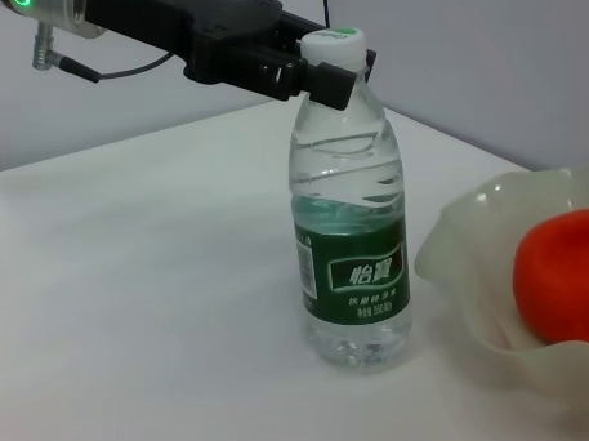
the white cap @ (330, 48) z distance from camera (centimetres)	36
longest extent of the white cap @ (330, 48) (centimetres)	3
